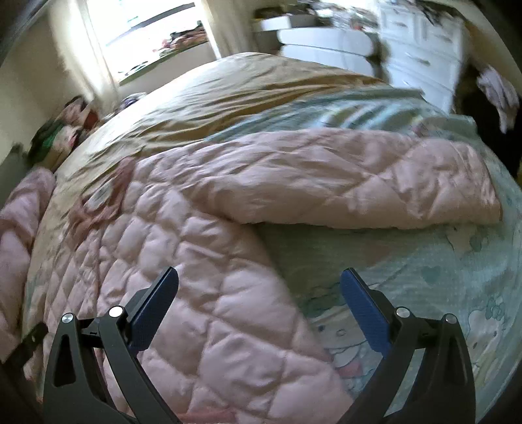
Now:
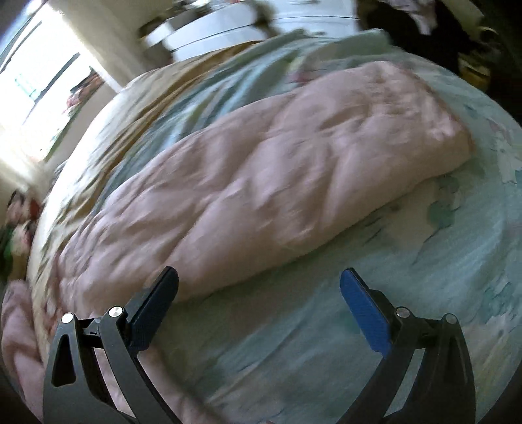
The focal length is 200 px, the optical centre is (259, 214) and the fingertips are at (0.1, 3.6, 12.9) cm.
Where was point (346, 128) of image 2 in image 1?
[445, 174]
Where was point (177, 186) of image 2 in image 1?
[344, 156]
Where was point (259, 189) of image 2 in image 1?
[401, 183]
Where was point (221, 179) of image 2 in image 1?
[375, 167]
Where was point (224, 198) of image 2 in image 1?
[381, 178]
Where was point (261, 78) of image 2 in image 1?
[393, 117]
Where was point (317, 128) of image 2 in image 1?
[431, 167]
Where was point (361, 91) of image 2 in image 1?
[455, 159]
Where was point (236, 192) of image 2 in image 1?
[387, 178]
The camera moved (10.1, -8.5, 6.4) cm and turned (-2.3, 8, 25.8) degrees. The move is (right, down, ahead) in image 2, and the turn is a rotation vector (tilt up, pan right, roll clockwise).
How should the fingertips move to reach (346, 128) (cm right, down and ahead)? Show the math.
In image 1: (445, 174)
Lens distortion: too large to triangulate
Depth by eye ≈ 12.7 cm
Right of the camera ≈ 6.3 cm
Down from the camera ≈ -6.3 cm
Offset = (right, down, depth) - fingertips = (6.3, -6.3, 12.7) - (0.1, 3.6, 12.9) = (6.2, -9.9, -0.2) cm
Between the fingers? no
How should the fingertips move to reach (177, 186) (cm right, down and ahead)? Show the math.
In image 1: (344, 156)
Lens distortion: too large to triangulate
Depth by eye ≈ 15.6 cm
Right of the camera ≈ -6.8 cm
Down from the camera ≈ -2.3 cm
Offset = (right, down, depth) - fingertips = (-6.8, -2.3, 15.6) - (0.1, 3.6, 12.9) = (-6.9, -5.9, 2.7) cm
Between the fingers? no
